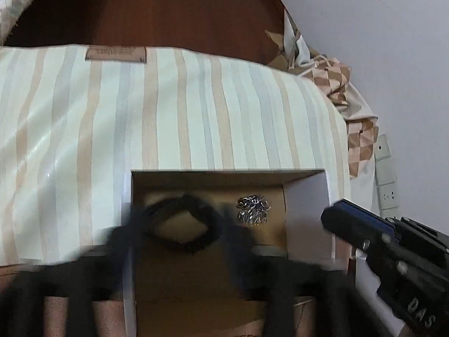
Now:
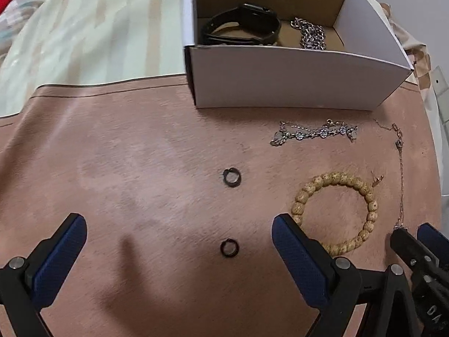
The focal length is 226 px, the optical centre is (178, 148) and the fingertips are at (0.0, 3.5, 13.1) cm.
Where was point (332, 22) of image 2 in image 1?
[282, 182]
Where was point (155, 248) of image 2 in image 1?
out of view
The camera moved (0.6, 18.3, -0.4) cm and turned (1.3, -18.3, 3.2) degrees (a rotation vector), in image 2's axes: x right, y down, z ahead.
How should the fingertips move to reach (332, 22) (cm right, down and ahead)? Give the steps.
In image 1: (282, 182)
Lens distortion: too large to triangulate
Depth ≈ 18.7 cm
Right of the camera ≈ 18.0 cm
Down from the camera ≈ -14.7 cm
Offset = (right, down, depth) − fingertips = (18.0, -14.7, 18.7) − (0.0, 3.5, 13.1) = (18.0, -18.2, 5.6) cm
Between the fingers? no
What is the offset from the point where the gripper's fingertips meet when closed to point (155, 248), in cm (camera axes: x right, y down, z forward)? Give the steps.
In image 1: out of view, so can't triangulate
Depth ≈ 14.6 cm
Right of the camera ≈ -1.6 cm
Down from the camera ≈ 7.0 cm
Offset = (right, down, depth) − fingertips = (-1.6, 7.0, 14.6) − (0.0, 3.5, 13.1) = (-1.6, 3.5, 1.5) cm
Between the fingers? no
